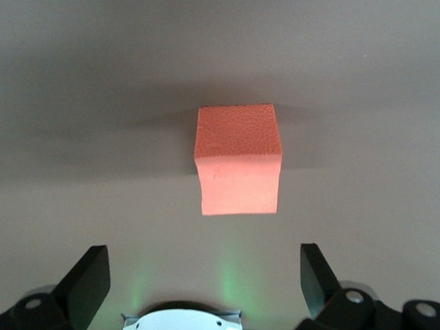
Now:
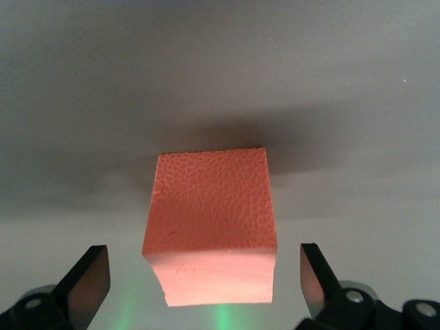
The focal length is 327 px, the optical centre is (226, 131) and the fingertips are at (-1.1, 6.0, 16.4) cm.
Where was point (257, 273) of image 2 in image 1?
[267, 180]
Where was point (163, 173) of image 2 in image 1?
[203, 117]
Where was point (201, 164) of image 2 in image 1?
[229, 112]
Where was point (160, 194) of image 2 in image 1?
[202, 128]
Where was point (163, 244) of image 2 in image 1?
[207, 153]
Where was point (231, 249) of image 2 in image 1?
[253, 155]
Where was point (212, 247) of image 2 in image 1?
[240, 155]
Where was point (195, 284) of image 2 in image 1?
[224, 191]
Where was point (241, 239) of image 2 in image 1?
[259, 150]
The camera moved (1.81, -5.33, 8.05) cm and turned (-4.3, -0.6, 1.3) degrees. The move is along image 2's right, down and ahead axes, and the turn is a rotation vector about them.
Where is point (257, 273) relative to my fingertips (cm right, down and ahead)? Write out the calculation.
In image 1: (267, 180)
Lens distortion: small
Without the rotation = (267, 180) rotated by (4.3, 0.6, -1.3) degrees = (271, 154)
Parallax in y = 154 - 273 = -119 px
Pixels from centre = 154 - 131 = 23 px
Depth = (focal length · move down - pixels from centre · move ahead) / parallax = (327 · (-5.33) - 23 · 8.05) / (-119) = (-1742.91 - 185.15) / (-119) = -1928.06 / (-119) = 16.2 cm
Right of the camera = (x - centre x) · depth / focal length = (257 - 226) · 16.2 / 327 = 1.5 cm
Down from the camera = (y - centre y) · depth / focal length = (273 - 131) · 16.2 / 327 = 7.0 cm
From the fingertips = (right, down, depth) - fingertips = (1.5, 7.0, 16.2) - (-1.1, 6.0, 16.4) = (2.6, 1.0, -0.2) cm
Would closing now pinch that exact spot? maybe
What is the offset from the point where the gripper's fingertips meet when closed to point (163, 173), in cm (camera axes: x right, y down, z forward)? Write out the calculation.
In image 1: (203, 117)
Lens distortion: small
Without the rotation = (203, 117) rotated by (4.3, 0.6, -1.3) degrees = (206, 93)
Parallax in y = 93 - 173 = -80 px
Pixels from centre = 93 - 131 = -38 px
Depth = (focal length · move down - pixels from centre · move ahead) / parallax = (327 · (-5.33) - (-38) · 8.05) / (-80) = (-1742.91 - (-305.9)) / (-80) = -1437.01 / (-80) = 18.0 cm
Right of the camera = (x - centre x) · depth / focal length = (163 - 226) · 18.0 / 327 = -3.5 cm
Down from the camera = (y - centre y) · depth / focal length = (173 - 131) · 18.0 / 327 = 2.3 cm
From the fingertips = (right, down, depth) - fingertips = (-3.5, 2.3, 18.0) - (-1.1, 6.0, 16.4) = (-2.4, -3.7, 1.6) cm
Would closing now pinch that exact spot? no
